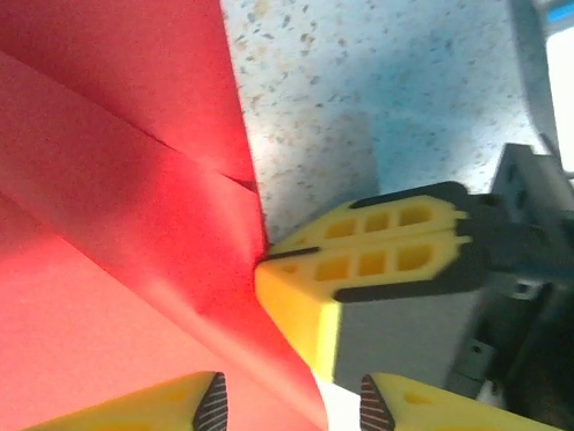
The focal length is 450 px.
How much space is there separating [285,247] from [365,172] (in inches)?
1.81

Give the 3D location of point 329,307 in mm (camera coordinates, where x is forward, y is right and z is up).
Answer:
(118, 11, -24)

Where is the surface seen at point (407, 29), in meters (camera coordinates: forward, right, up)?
(0.159, 0.042, 0.065)

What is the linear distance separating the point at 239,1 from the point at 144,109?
3.8 cm

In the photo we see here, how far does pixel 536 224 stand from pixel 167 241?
10.0cm

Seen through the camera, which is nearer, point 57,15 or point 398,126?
point 57,15

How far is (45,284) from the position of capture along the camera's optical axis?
0.367 ft

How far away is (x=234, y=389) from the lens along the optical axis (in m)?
0.16

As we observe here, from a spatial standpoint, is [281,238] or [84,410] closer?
[84,410]

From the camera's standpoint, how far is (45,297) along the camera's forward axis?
113mm

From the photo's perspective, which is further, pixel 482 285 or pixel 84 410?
pixel 482 285

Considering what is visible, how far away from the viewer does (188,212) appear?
12.5cm

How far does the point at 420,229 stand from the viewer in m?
0.13

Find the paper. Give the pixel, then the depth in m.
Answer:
(68,217), 0.104 m

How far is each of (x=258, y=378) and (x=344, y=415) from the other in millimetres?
89

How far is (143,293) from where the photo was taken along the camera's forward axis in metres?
0.12

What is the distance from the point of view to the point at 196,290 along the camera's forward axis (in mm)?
129

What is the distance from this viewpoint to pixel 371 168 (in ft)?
0.56
